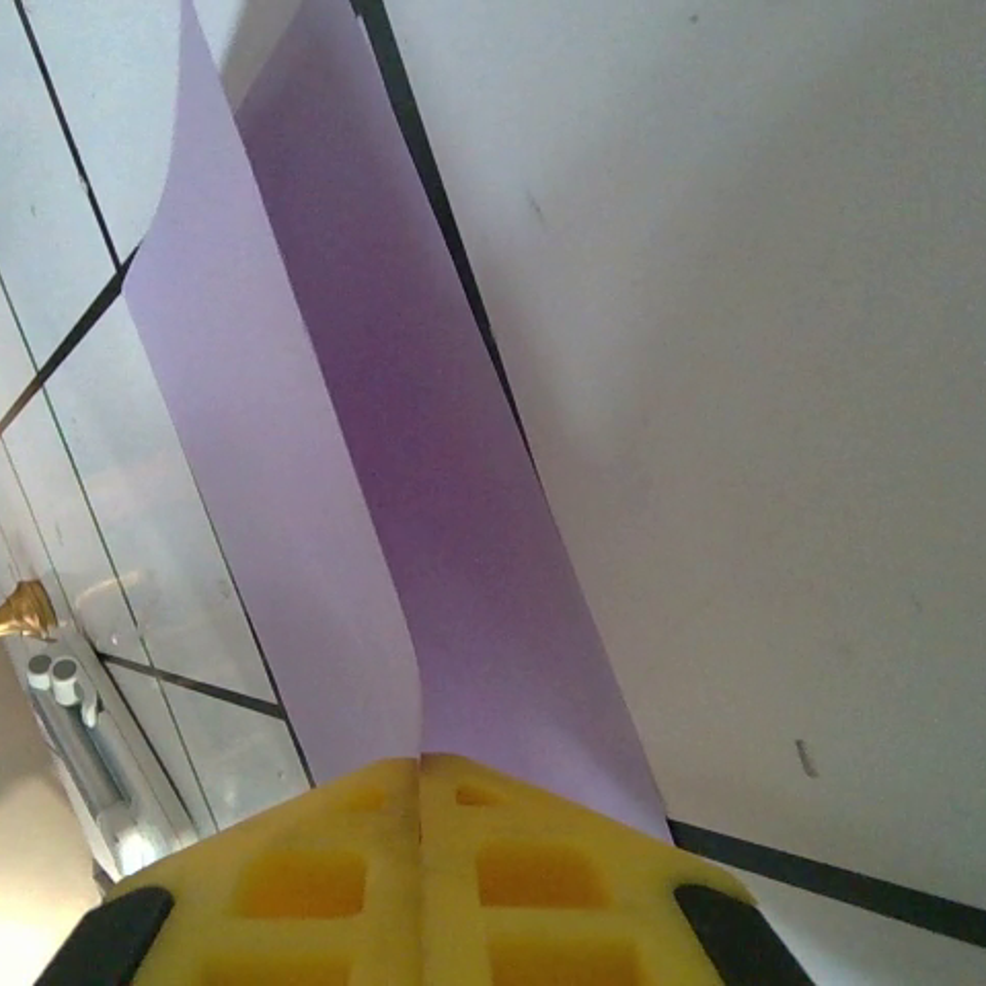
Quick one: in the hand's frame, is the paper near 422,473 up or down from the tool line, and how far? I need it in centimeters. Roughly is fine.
Shift 3 cm up.
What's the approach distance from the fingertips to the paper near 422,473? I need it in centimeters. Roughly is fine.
Around 3 cm to go.
